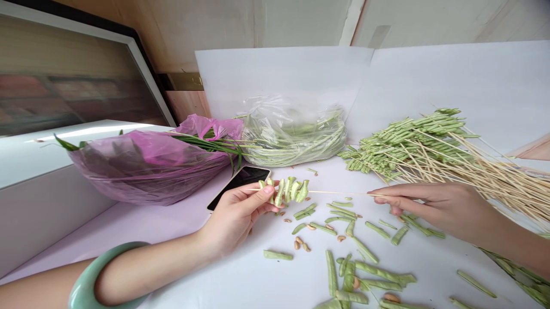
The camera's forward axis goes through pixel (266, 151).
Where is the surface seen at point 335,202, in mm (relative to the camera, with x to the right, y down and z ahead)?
(131, 128, 254)

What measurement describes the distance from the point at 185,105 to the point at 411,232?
78.9cm

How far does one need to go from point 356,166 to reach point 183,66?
2.320ft

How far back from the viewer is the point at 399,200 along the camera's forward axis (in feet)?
0.567

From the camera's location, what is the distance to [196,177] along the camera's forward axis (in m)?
0.256

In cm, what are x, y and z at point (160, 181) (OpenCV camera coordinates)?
(-15.7, 5.6, 19.7)

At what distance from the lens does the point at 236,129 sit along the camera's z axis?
0.338m

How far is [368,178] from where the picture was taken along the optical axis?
32.2 cm

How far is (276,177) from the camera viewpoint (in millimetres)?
337

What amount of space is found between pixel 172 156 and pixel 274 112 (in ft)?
0.851

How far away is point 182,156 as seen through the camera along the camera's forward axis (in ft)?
0.638

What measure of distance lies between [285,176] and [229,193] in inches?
7.20

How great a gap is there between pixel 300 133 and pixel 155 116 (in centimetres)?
58.2

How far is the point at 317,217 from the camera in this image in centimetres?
22.9

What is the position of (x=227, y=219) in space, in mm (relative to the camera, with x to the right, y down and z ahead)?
(-44, 101, 149)

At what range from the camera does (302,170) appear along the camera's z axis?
1.162 ft

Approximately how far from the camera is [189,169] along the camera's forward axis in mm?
216
